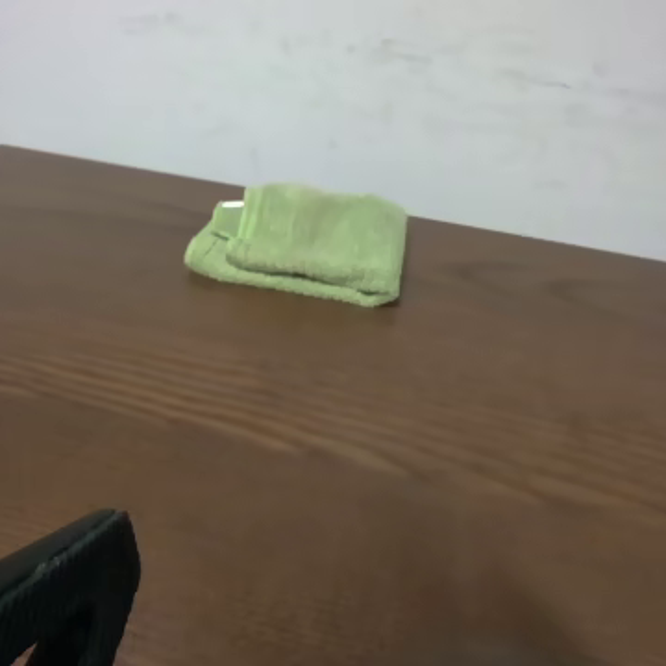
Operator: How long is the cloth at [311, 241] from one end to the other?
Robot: approximately 15.9 cm
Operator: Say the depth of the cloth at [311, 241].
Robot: approximately 48.2 cm
